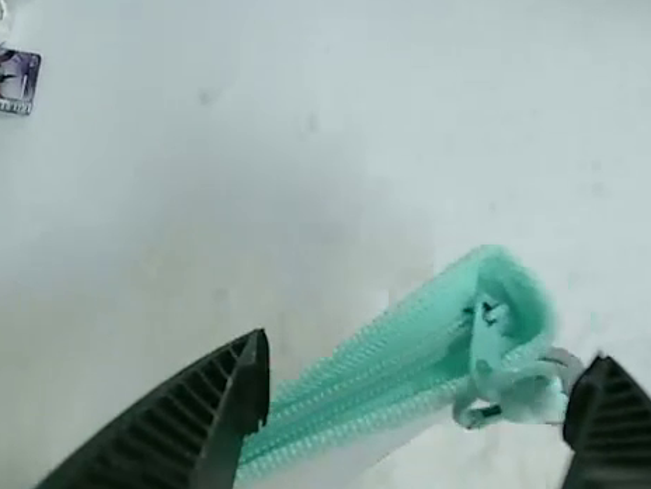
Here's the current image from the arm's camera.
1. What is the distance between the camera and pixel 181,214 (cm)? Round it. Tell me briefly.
The z-distance from the camera to pixel 181,214 is 39 cm.
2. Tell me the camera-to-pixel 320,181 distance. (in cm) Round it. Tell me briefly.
Pixel 320,181 appears at a camera distance of 38 cm.
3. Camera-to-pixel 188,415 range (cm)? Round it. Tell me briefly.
Pixel 188,415 has a depth from the camera of 10 cm.
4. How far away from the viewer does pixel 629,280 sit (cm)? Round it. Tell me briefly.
Pixel 629,280 has a depth from the camera of 33 cm.
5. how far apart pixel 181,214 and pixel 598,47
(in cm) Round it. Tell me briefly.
The distance from pixel 181,214 to pixel 598,47 is 27 cm.
